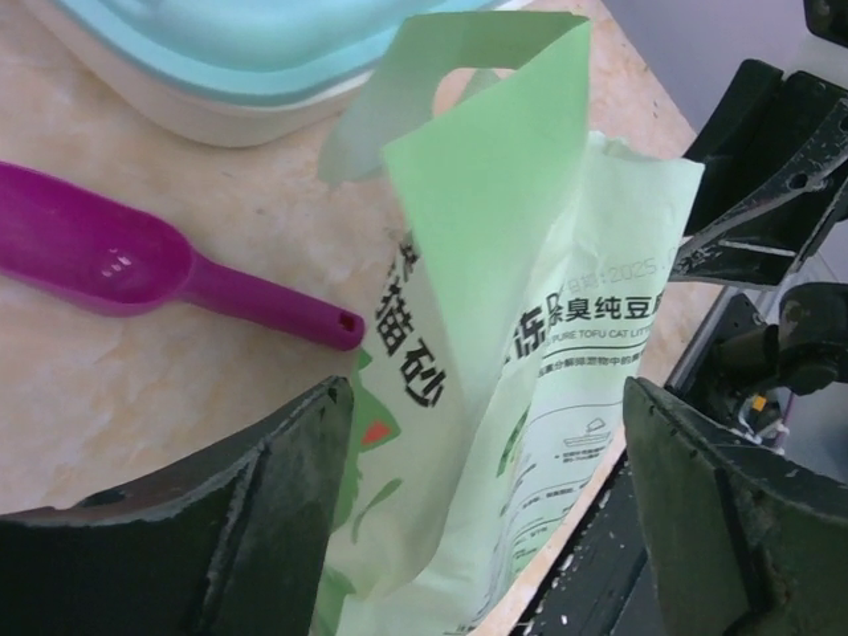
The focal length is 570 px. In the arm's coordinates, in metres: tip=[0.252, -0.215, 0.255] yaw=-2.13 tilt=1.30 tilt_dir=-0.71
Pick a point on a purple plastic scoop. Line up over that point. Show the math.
Purple plastic scoop: at (19, 221)
Where the gripper would land: (293, 482)
Offset right in the picture ~ -0.156 m
Offset up in the picture ~ 0.108 m
Picture right, in the arm's axes = (cos(yaw), sin(yaw)) = (cos(-2.13), sin(-2.13)) = (-0.531, -0.848)
Picture up, in the arm's axes = (-sin(yaw), cos(yaw)) = (0.848, -0.531)
Move = offset right * picture right + offset up * picture up = -0.156 * (-0.531, -0.848) + 0.108 * (0.848, -0.531) = (0.174, 0.075) m
Goal = tip + move = (0.252, -0.215) + (0.174, 0.075) = (0.426, -0.140) m
Distance to move = sqrt(0.174**2 + 0.075**2) = 0.189 m
Lined up before the move (within 0.02 m)? 0.189 >= 0.02, so no
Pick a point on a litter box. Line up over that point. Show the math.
Litter box: at (236, 69)
Where the gripper would land: (293, 482)
Offset right in the picture ~ -0.077 m
Offset up in the picture ~ 0.184 m
Picture right, in the arm's axes = (cos(yaw), sin(yaw)) = (cos(-2.13), sin(-2.13)) = (-0.531, -0.848)
Picture up, in the arm's axes = (-sin(yaw), cos(yaw)) = (0.848, -0.531)
Move = offset right * picture right + offset up * picture up = -0.077 * (-0.531, -0.848) + 0.184 * (0.848, -0.531) = (0.197, -0.032) m
Goal = tip + move = (0.252, -0.215) + (0.197, -0.032) = (0.449, -0.247) m
Distance to move = sqrt(0.197**2 + (-0.032)**2) = 0.200 m
Lined up before the move (within 0.02 m)? 0.200 >= 0.02, so no
